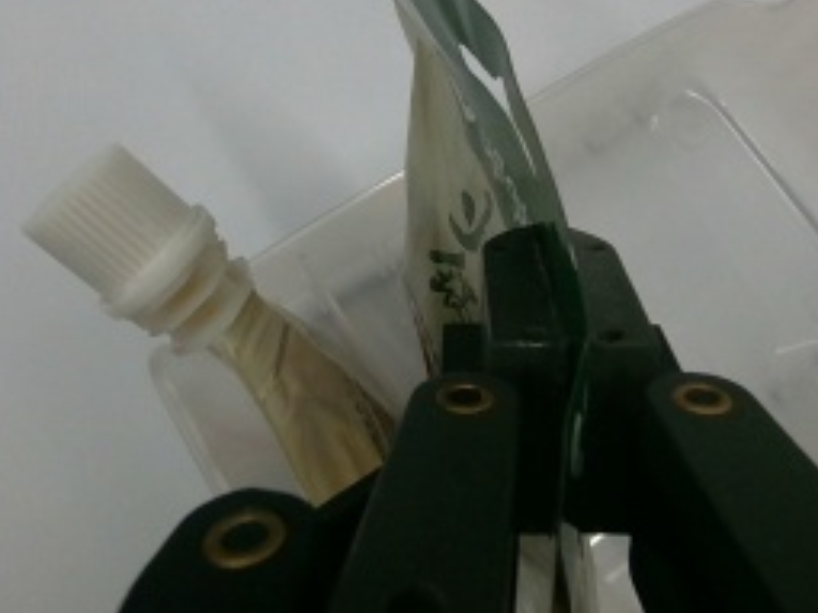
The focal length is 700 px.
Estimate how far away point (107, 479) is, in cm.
23.0
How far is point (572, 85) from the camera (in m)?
0.246
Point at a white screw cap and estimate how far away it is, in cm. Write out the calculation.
Pixel: (136, 242)
Edges: (70, 179), (224, 325)
Span in pixels = sqrt((224 - 70)^2 + (325 - 179)^2) = 212 px
Physical span ≈ 2.6 cm
Depth = focal length * physical span / span in pixels = 700 * 2.6 / 212 = 8.6 cm
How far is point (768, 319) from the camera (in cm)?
26.6
